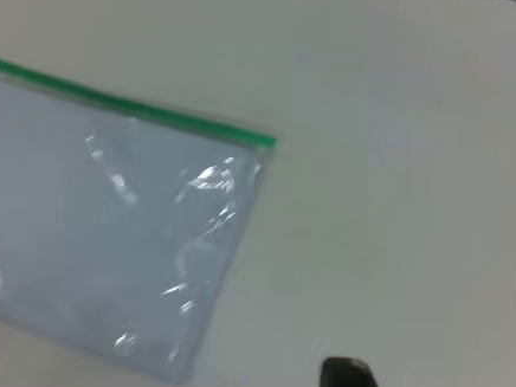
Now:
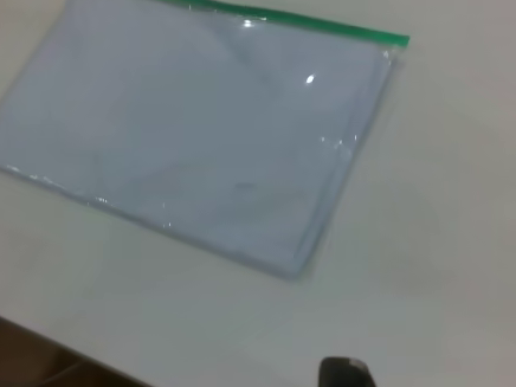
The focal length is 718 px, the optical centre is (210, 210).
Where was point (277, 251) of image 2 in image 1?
[159, 356]
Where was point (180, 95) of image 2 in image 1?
[65, 195]
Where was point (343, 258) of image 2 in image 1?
[218, 360]
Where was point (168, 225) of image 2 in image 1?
[60, 333]
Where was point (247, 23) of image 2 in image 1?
[126, 115]
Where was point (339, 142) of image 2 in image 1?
[213, 243]
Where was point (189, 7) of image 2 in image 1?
[69, 98]
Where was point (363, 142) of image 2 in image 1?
[235, 242]
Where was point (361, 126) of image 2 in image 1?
[233, 225]
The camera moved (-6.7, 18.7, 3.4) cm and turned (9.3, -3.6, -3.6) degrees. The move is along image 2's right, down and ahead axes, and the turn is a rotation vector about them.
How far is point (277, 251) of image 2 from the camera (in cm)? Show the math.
Match in image 1: (159, 356)
Lens distortion: small
With the camera's turn undone = (159, 356) rotated by (-9.3, 3.6, 3.6) degrees = (190, 480)
Shift in y = 480 - 251 = 229 px
Pixels from centre = 480 - 210 = 270 px
Depth = (focal length · move down - pixels from centre · move ahead) / shift = (718 · 18.7 - 270 · 3.4) / 229 = (13426.6 - 918) / 229 = 12508.6 / 229 = 54.6 cm
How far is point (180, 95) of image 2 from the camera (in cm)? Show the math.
Match in image 1: (65, 195)
Lens distortion: small
With the camera's turn undone = (65, 195) rotated by (-9.3, 3.6, 3.6) degrees = (108, 304)
Shift in y = 304 - 95 = 209 px
Pixels from centre = 304 - 210 = 94 px
Depth = (focal length · move down - pixels from centre · move ahead) / shift = (718 · 18.7 - 94 · 3.4) / 209 = (13426.6 - 319.6) / 209 = 13107 / 209 = 62.7 cm
